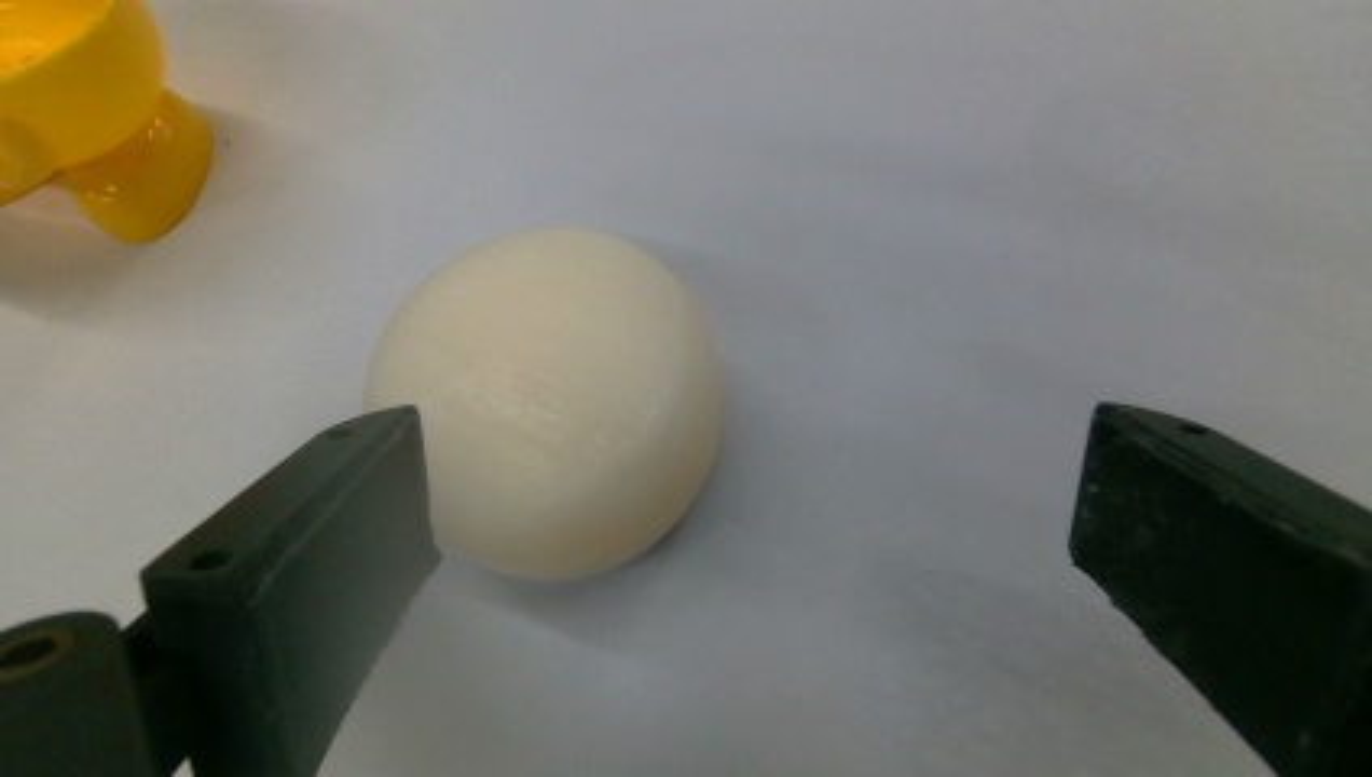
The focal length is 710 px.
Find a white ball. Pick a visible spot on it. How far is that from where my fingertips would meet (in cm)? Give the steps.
Where the fingertips would meet: pixel (740, 429), depth ≈ 11.2 cm
White ball: pixel (545, 348), depth ≈ 12.6 cm
Ahead = object depth − fingertip depth = 12.6 − 11.2 = 1.4 cm
Right of the fingertips ≈ -3.4 cm
Down from the fingertips ≈ -1.4 cm
Total distance = √(ahead² + right² + down²) = √(1.4² + (-3.4)² + (-1.4)²) = 3.9 cm
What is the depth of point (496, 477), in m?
0.118
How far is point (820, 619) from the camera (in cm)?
13.6
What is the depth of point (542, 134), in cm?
19.6
